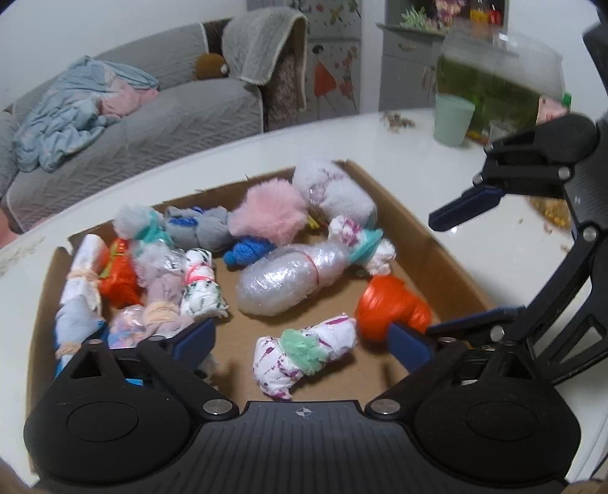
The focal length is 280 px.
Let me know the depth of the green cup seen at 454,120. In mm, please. 388
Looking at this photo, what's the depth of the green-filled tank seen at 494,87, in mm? 353
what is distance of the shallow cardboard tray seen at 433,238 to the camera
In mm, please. 189
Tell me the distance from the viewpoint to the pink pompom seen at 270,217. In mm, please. 210
